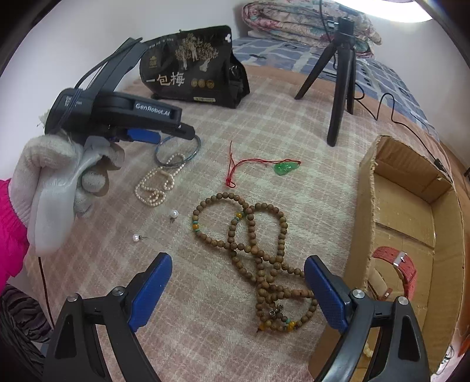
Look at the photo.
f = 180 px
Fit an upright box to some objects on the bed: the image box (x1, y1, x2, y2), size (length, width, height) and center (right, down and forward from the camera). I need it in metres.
- brown wooden bead necklace: [192, 192, 318, 332], [0.150, 0.081, 0.017], [0.025, 0.057, 0.155] m

